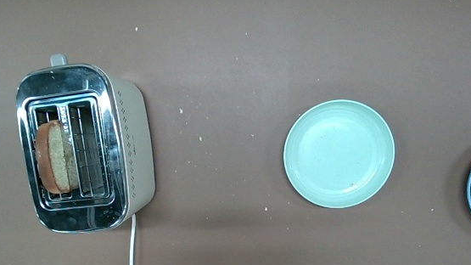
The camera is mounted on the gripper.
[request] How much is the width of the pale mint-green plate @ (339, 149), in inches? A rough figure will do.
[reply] Best guess: 8in.
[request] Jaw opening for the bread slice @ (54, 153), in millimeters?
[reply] The bread slice @ (54, 153): about 53mm.
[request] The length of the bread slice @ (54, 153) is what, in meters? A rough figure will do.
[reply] Looks like 0.10m.
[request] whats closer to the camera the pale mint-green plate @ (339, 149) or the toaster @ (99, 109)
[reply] The nearer one is the toaster.
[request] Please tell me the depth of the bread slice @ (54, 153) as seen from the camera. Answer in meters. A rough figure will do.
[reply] Somewhere near 0.45m.
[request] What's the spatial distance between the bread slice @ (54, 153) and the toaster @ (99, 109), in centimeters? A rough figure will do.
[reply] Close to 9cm.
